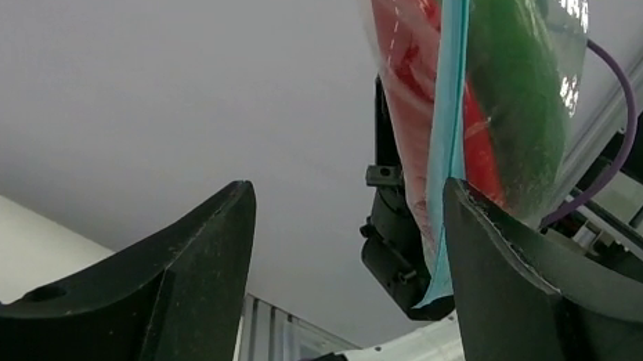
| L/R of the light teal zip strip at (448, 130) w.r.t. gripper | right |
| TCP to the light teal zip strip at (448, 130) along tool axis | 2cm |
